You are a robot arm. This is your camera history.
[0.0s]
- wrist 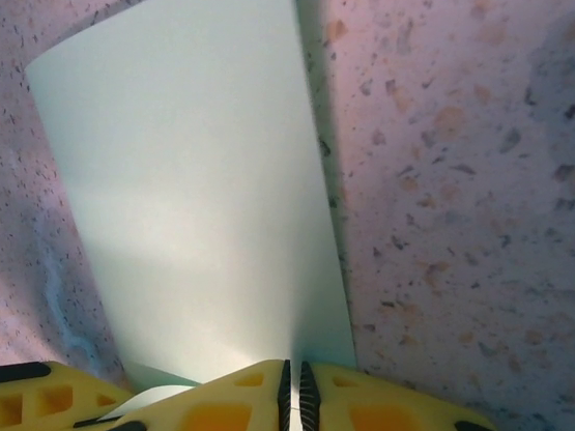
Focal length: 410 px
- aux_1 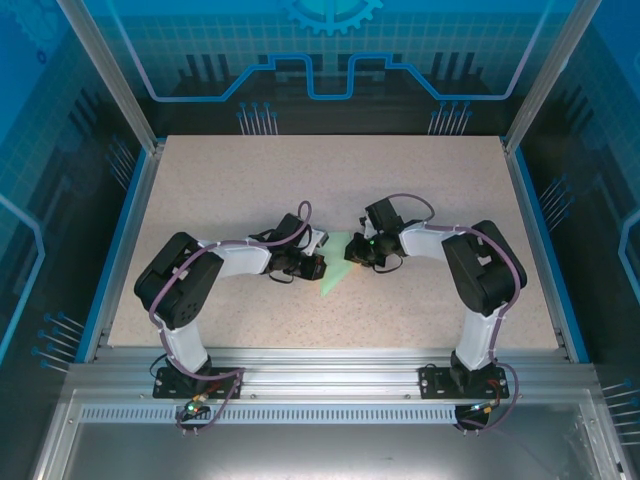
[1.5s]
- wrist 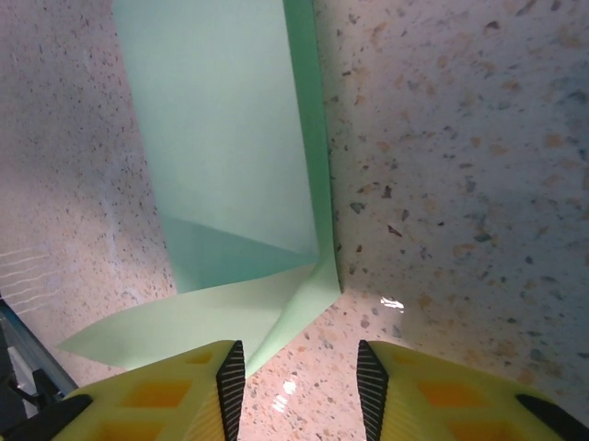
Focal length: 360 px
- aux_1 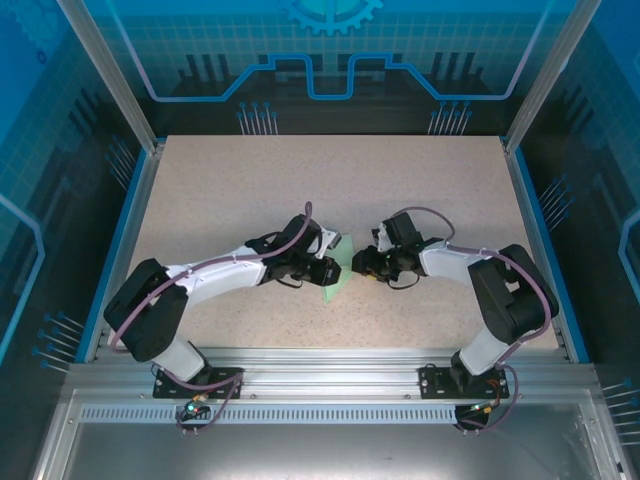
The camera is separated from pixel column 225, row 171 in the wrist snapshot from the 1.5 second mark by 0.129 meters.
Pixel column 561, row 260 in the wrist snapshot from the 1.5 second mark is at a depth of 0.070 meters.
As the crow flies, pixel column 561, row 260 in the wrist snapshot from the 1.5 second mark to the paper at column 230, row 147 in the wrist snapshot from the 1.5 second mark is 0.099 meters.
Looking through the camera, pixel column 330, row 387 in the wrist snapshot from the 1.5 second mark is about 0.121 meters away.
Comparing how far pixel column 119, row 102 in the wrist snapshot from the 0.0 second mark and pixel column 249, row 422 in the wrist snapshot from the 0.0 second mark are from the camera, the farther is pixel column 119, row 102 in the wrist snapshot from the 0.0 second mark.
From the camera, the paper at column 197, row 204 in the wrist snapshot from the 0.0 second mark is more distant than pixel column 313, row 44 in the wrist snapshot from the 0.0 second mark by 0.028 meters.
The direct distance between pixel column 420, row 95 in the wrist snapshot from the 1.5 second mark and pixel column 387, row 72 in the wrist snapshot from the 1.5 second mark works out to 0.010 meters.
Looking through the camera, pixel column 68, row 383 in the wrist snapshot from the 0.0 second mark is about 0.132 meters away.
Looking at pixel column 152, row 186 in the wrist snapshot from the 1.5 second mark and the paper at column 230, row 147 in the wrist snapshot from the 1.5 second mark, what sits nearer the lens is the paper at column 230, row 147 in the wrist snapshot from the 1.5 second mark.
